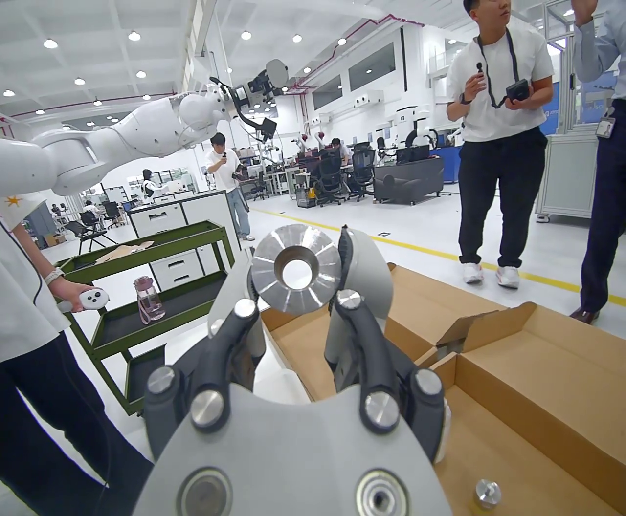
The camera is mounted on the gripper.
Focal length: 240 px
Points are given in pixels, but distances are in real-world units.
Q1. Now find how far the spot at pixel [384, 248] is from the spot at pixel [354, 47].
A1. 5.82 meters

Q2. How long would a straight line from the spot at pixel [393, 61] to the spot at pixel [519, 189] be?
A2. 5.69 meters

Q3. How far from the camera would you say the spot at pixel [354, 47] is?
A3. 5.39 meters

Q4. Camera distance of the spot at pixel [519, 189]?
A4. 1.15 meters

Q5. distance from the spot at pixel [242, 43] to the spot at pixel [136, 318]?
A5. 5.95 meters

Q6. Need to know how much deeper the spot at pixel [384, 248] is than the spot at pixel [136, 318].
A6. 1.11 meters

